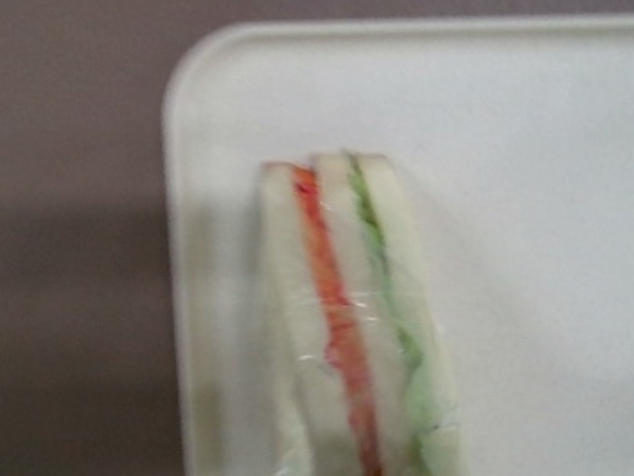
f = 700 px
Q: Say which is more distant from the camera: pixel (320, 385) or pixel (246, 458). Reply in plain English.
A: Pixel (246, 458) is further.
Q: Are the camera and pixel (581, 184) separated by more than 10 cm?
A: Yes.
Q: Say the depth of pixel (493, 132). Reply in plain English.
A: 25.9 cm from the camera.
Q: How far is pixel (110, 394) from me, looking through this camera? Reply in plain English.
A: 28.6 cm from the camera.
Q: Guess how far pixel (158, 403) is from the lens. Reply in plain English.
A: Roughly 28.6 cm from the viewpoint.
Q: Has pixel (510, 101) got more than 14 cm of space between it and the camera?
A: Yes.
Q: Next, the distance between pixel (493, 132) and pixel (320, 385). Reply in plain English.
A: About 13.4 cm.
